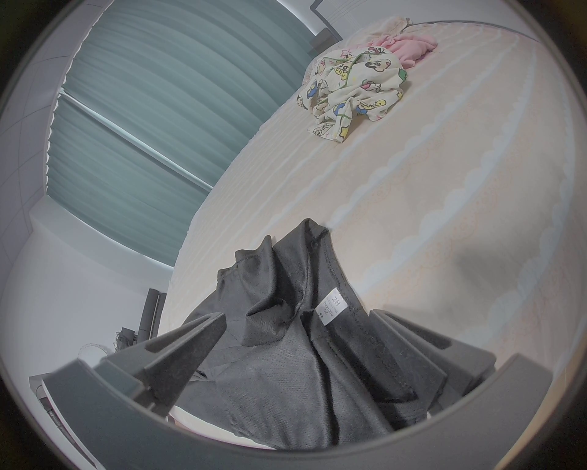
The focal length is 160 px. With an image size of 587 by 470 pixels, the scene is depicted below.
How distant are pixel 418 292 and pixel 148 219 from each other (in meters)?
2.396

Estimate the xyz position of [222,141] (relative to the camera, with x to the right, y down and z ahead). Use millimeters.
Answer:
(-669, -877, 1280)

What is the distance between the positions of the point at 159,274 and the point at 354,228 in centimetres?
279.1

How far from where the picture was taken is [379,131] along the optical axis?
0.175m

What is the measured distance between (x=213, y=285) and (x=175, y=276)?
0.733 m

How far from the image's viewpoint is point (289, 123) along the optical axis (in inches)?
19.47

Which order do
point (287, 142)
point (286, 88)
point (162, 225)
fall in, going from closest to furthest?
point (287, 142), point (286, 88), point (162, 225)

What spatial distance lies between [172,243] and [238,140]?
164.6 centimetres

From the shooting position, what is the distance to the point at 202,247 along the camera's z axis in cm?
54.6

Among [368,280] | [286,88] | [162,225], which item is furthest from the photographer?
[162,225]

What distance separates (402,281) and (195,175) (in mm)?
1831

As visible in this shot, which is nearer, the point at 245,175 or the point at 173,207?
the point at 245,175

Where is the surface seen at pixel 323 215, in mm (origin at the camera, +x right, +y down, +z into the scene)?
(35, -23, 181)

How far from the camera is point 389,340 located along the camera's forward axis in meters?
0.065

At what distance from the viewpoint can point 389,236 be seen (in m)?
0.118

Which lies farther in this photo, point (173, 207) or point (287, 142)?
point (173, 207)

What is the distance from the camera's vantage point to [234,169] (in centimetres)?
83.3

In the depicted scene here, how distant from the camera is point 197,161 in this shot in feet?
4.371

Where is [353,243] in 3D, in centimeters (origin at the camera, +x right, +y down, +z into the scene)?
(5.5, 0.8, 13.9)

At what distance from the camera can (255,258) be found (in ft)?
0.699

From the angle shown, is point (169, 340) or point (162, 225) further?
point (162, 225)

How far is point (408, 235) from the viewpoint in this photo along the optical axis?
4.20 inches

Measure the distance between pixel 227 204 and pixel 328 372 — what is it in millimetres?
554
